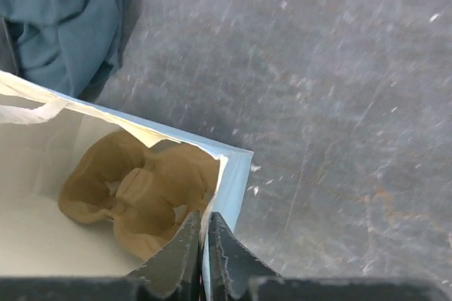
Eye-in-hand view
<question>Distance the end effector must still advance to draw level with the brown pulp cup carrier at column 167, row 179? (Unit: metres)</question>
<answer>roughly 0.106 m</answer>
<question>Which side would I find the brown pulp cup carrier at column 167, row 179 on relative to my fingers, left or right?</question>
<answer>left</answer>
